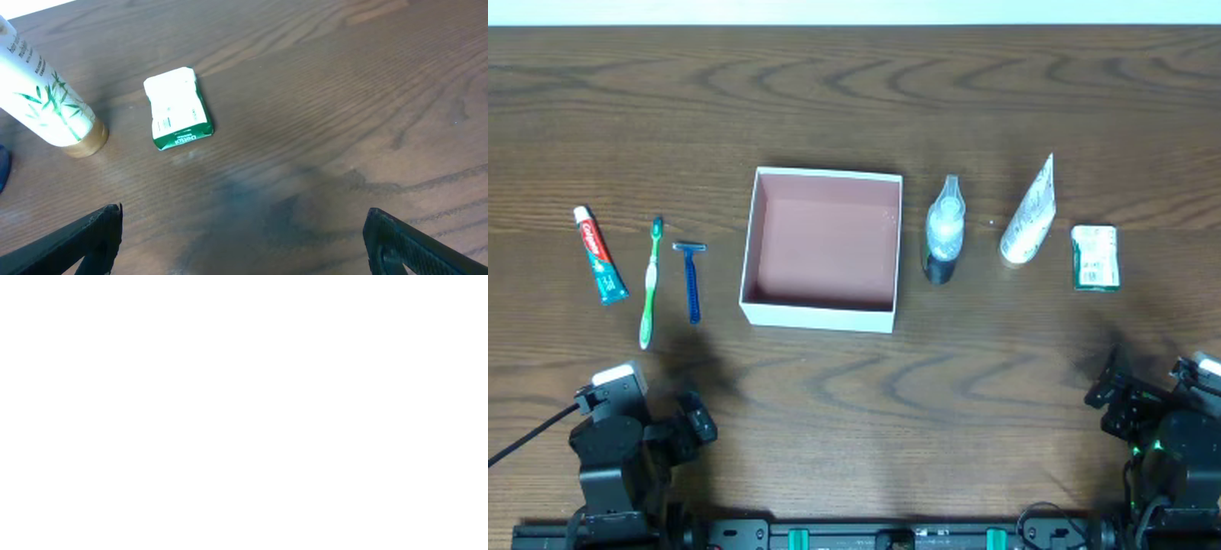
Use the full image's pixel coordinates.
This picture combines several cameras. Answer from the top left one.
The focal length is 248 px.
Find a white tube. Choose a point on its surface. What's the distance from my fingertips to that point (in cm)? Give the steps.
Where the fingertips would meet: at (240, 227), depth ≈ 9.5 cm
White tube: at (42, 100), depth ≈ 19.5 cm
Ahead = object depth - fingertip depth = 19.5 - 9.5 = 10.0 cm
Right of the fingertips ≈ -15.9 cm
Down from the fingertips ≈ -6.3 cm
Distance = √(ahead² + right² + down²) = √(10.0² + (-15.9)² + (-6.3)²) = 19.8 cm
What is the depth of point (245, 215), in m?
0.204
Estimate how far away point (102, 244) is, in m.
0.084
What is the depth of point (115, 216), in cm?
9.2
